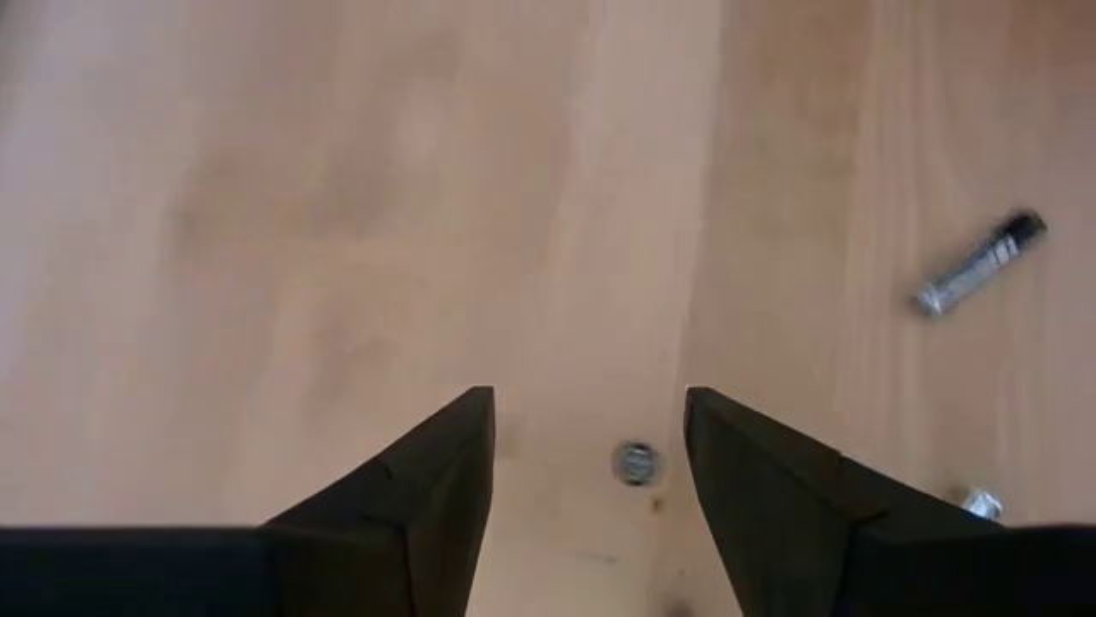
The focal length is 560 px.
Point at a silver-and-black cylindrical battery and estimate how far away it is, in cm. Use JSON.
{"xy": [1021, 230], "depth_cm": 16.8}
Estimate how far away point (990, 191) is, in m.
0.177
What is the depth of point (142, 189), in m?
0.214
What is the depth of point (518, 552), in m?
0.175
